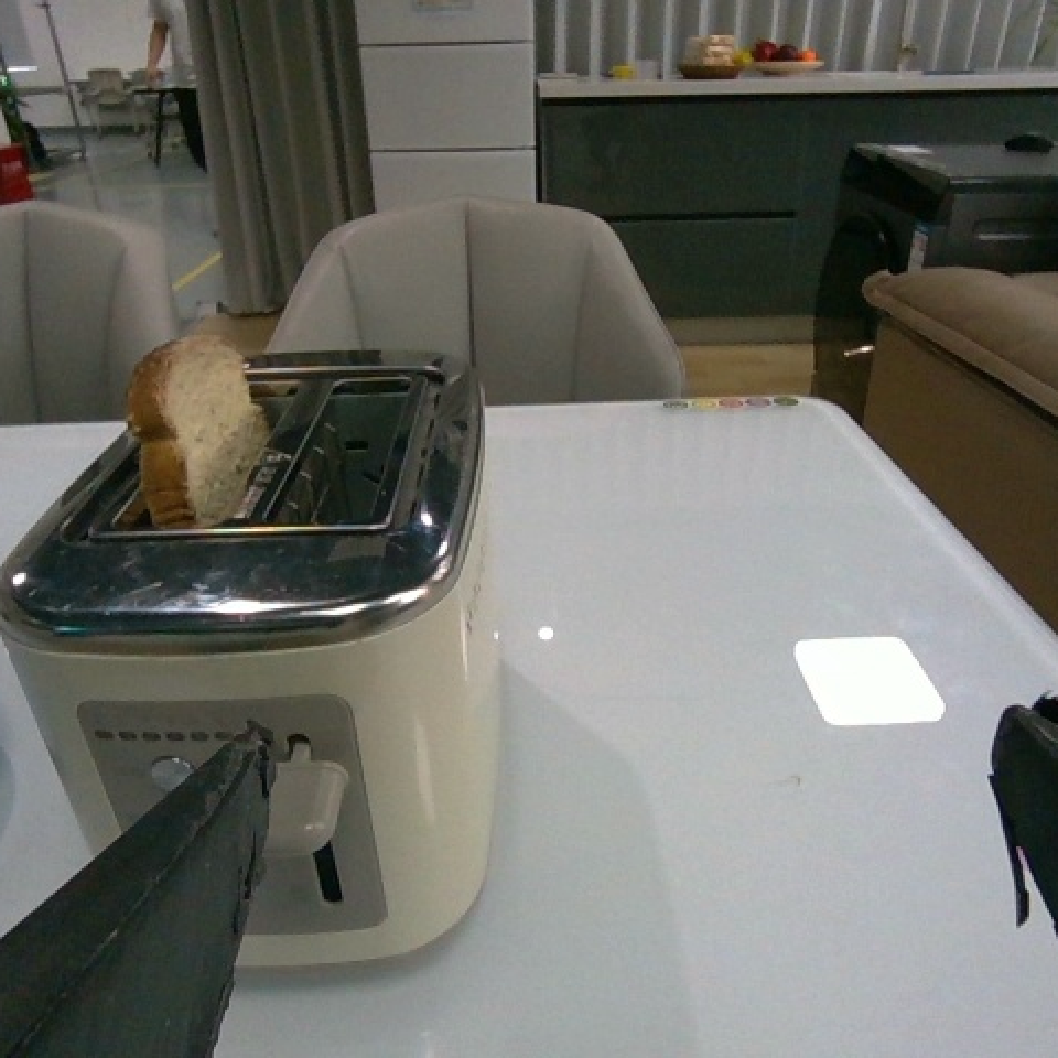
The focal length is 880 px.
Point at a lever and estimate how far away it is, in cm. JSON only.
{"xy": [305, 794], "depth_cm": 25.7}
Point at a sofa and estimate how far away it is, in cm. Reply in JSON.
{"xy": [1052, 395], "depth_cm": 116.7}
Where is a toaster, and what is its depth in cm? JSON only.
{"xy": [258, 640], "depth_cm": 25.1}
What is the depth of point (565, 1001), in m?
0.347
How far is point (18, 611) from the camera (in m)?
0.258
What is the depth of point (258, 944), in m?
0.316
